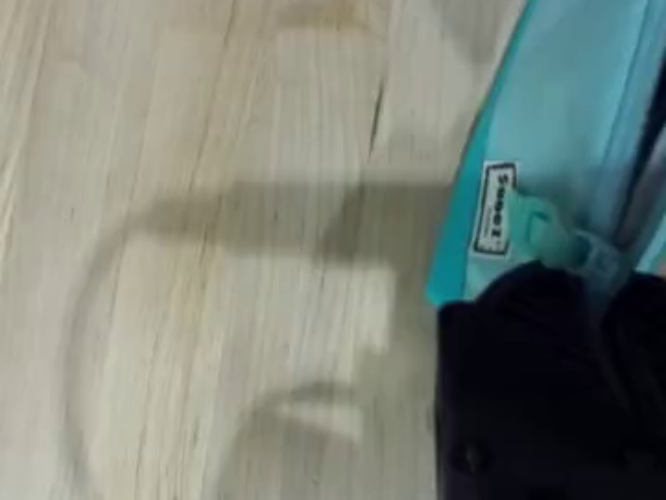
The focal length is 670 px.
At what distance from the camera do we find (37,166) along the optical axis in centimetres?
28.8

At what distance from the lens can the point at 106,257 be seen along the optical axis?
0.284m

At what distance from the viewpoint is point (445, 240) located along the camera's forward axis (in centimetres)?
26.0

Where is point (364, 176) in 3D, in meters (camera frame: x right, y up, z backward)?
(0.013, 0.030, -0.276)

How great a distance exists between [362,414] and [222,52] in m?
0.158

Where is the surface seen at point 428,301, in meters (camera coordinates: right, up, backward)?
(0.039, -0.021, -0.271)

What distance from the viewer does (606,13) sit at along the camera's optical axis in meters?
0.183

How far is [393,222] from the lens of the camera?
274mm

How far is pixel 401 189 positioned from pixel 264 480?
12.8cm

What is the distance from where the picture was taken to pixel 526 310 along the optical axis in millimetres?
159

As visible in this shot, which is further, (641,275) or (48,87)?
(48,87)

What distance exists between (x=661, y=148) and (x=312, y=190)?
143 millimetres

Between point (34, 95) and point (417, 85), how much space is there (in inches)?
6.13

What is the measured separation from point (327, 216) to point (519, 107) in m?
0.099

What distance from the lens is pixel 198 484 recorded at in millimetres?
275

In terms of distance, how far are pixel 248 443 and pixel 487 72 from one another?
17.9 centimetres

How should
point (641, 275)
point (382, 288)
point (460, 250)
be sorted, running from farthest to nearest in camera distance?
point (382, 288) > point (460, 250) > point (641, 275)

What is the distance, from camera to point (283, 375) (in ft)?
0.900

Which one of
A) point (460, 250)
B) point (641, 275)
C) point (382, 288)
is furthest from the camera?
point (382, 288)

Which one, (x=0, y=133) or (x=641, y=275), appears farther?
(x=0, y=133)

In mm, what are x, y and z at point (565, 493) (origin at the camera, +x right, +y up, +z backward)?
(38, -40, -108)

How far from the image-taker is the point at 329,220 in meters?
0.276
